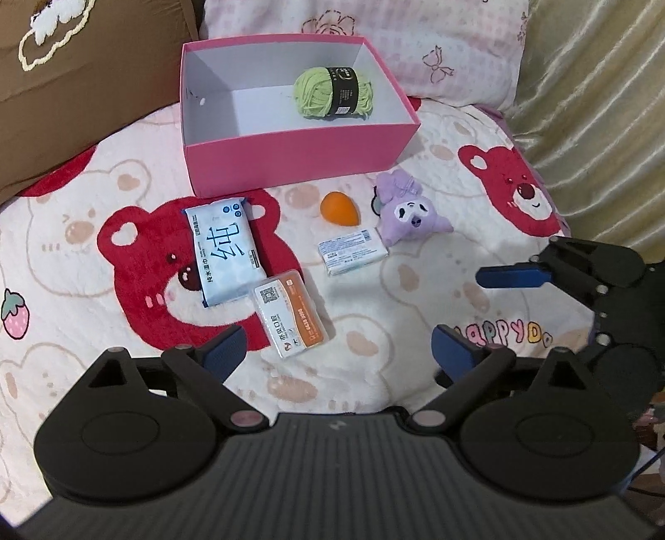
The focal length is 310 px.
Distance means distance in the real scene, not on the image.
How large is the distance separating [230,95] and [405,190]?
12.44 inches

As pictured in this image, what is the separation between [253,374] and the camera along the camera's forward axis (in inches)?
12.12

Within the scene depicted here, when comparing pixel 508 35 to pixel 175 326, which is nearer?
pixel 175 326

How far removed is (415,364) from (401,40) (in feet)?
1.684

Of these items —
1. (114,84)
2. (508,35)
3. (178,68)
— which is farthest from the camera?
(508,35)

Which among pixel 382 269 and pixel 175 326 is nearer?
pixel 175 326

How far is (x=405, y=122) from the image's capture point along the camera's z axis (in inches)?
15.21

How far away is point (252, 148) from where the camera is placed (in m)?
0.309

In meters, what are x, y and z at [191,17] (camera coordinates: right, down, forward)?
(-0.216, -0.356, 0.321)

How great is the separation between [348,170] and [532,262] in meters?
0.290

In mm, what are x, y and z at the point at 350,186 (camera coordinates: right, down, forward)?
(20, -99, 432)

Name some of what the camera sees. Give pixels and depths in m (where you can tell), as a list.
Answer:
- green yarn ball (332,94): 0.406 m
- orange-and-white packet (290,317): 0.318 m
- pink box (290,154): 0.342 m
- orange egg-shaped sponge (339,207): 0.383 m
- gold curtain (594,103)
- small white packet (353,251): 0.377 m

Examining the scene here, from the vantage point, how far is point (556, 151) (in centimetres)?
70.1

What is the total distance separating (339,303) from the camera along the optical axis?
36.7cm

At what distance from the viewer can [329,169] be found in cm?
40.3

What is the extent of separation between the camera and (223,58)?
0.366 m

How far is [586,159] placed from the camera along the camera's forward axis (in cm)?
61.9

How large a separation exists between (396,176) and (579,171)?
0.662m
